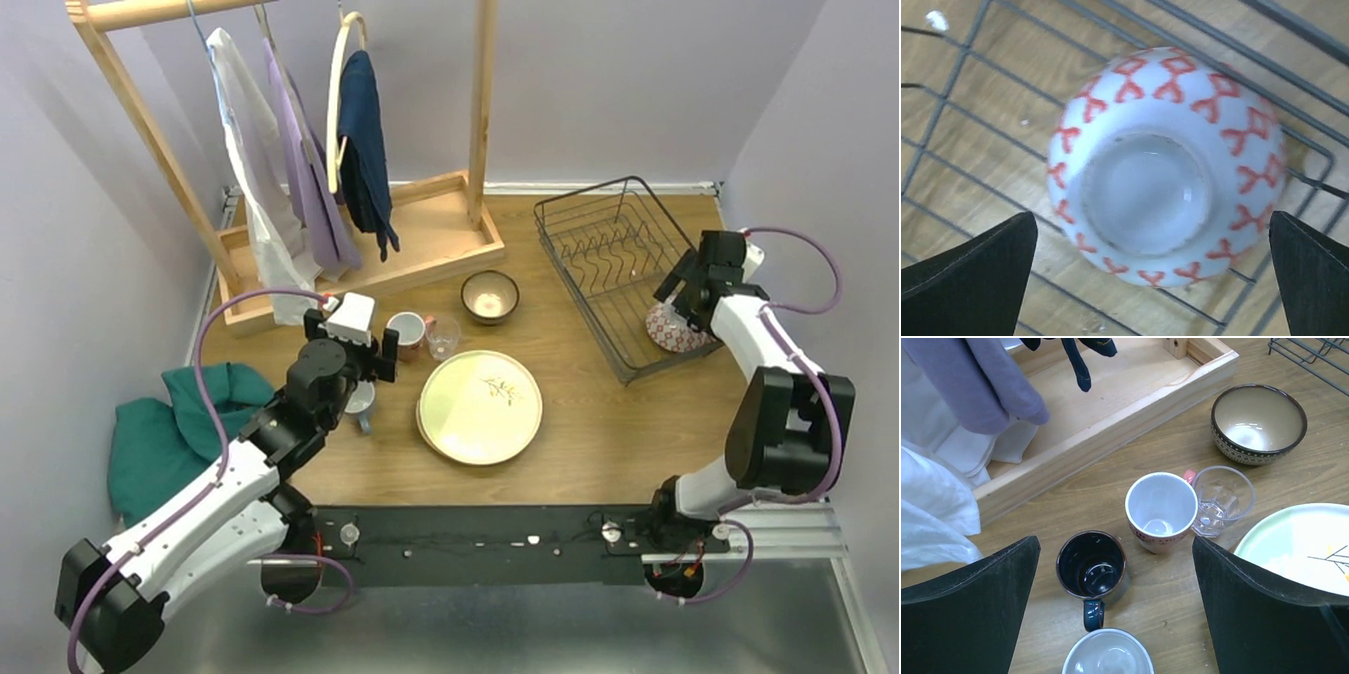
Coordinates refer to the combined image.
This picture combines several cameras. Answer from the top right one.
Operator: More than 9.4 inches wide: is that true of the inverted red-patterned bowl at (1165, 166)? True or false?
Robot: false
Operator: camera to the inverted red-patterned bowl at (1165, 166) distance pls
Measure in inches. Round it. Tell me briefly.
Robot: Roughly 6 inches from the viewpoint.
